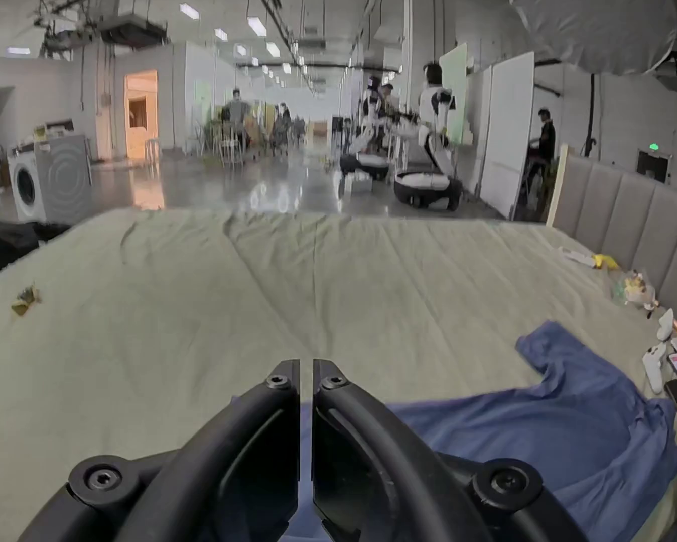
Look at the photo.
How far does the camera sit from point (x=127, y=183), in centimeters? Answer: 360.1
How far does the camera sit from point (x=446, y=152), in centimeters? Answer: 278.1
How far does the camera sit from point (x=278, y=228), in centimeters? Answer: 85.7
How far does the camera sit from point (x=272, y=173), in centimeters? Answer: 426.0
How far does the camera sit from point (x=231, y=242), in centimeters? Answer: 73.7
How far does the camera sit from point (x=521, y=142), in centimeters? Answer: 232.9
